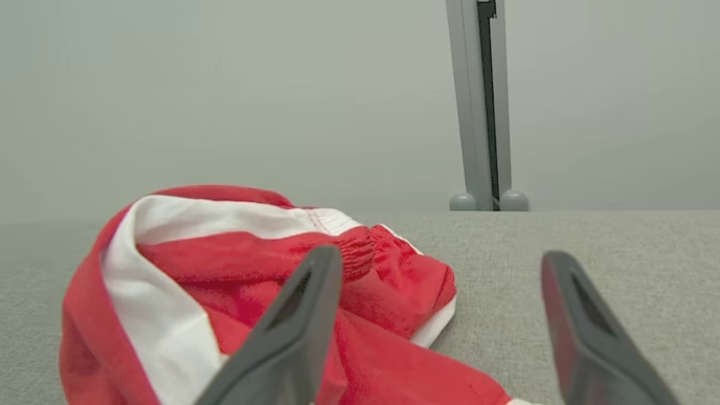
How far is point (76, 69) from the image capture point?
81.4cm

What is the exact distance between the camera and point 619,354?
7.2cm

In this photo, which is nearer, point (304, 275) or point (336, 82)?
point (304, 275)

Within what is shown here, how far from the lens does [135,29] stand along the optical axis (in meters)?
0.747

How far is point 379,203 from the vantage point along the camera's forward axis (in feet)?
2.421

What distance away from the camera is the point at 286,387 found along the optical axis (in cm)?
7.9

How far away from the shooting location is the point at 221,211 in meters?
0.179

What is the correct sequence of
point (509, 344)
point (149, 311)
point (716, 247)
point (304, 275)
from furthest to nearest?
point (716, 247) > point (509, 344) > point (149, 311) > point (304, 275)

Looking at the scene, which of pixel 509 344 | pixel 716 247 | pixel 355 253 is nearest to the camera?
pixel 355 253

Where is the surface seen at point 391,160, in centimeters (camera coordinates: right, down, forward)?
(4.4, -5.7, 70.0)

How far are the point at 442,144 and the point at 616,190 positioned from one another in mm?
234

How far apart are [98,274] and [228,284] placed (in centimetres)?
3.6

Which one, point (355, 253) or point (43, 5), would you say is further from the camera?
point (43, 5)

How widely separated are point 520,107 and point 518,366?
0.448m

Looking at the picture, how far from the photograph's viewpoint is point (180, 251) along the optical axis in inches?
6.73

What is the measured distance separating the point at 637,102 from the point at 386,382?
526mm

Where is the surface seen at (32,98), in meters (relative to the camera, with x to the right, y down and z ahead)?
(-0.497, -0.158, 0.870)

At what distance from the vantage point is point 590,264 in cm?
29.4

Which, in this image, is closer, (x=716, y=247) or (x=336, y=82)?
(x=716, y=247)

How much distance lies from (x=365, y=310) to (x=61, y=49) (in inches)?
30.27

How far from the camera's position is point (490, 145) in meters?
0.659

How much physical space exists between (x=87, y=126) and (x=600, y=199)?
77.0 centimetres

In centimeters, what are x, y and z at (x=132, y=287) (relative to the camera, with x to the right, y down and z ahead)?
(-6.5, 2.5, 15.8)
